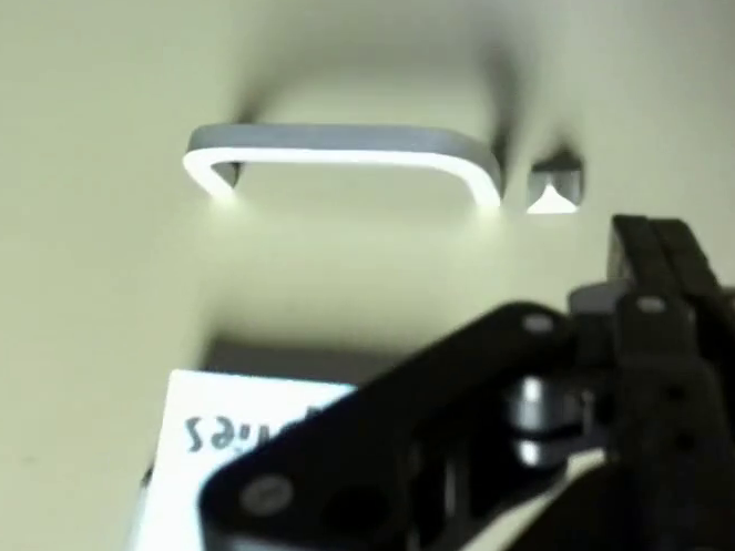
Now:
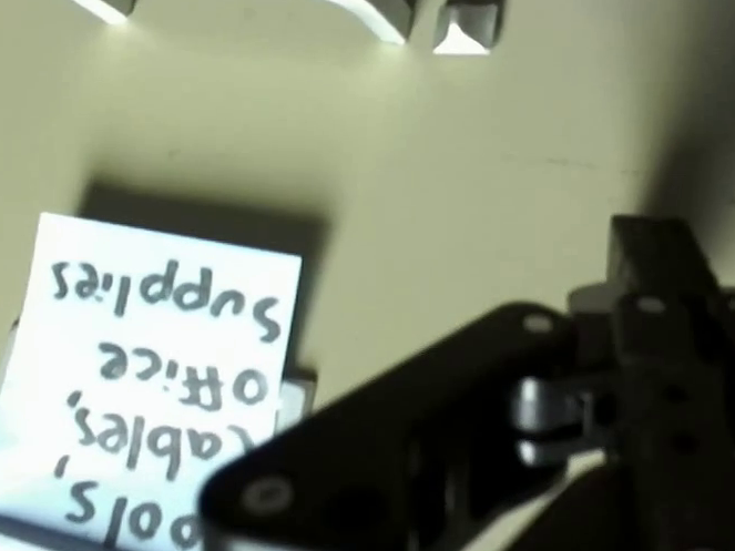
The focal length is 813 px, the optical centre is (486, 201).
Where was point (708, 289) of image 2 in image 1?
on the gripper
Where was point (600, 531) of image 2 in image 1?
on the gripper
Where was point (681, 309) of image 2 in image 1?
on the gripper
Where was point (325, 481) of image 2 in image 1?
on the gripper
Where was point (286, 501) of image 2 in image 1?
on the gripper
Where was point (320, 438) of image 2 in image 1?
on the gripper
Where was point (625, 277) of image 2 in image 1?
on the gripper
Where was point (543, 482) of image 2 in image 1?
on the gripper
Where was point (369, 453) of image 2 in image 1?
on the gripper
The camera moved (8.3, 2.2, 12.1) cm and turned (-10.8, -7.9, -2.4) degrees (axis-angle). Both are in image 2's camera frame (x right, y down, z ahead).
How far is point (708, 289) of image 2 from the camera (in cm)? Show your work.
In image 1: it moves with the camera, so can't triangulate
Depth ~ 13.6 cm
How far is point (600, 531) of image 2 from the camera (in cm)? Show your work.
In image 1: it moves with the camera, so can't triangulate
Depth ~ 8.4 cm
